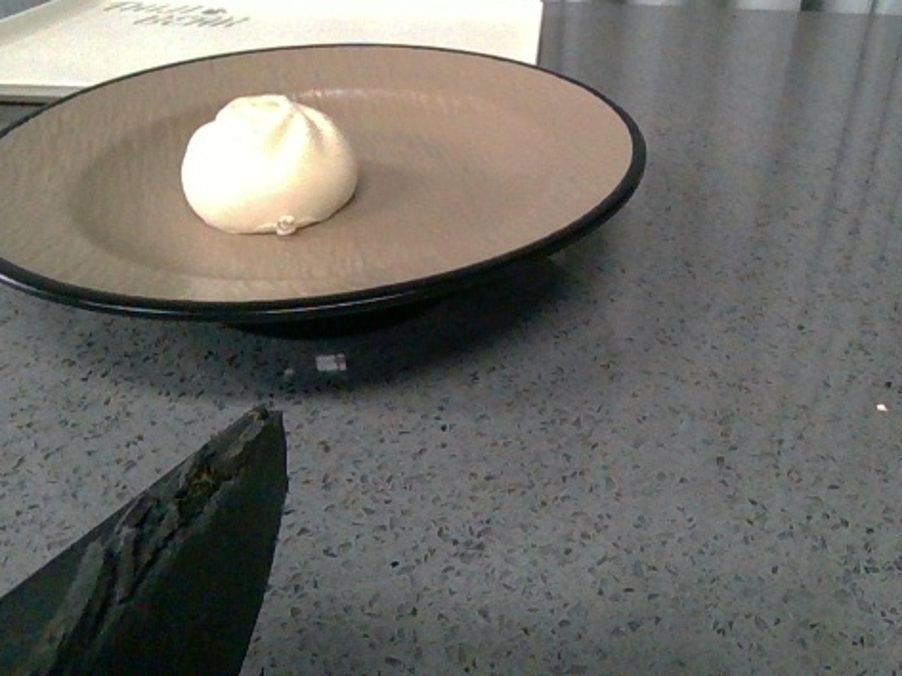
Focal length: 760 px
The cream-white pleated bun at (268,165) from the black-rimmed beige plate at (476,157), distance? ~3.6 inches
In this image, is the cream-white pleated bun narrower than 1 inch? no
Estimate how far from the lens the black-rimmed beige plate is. Around 12.0 inches.
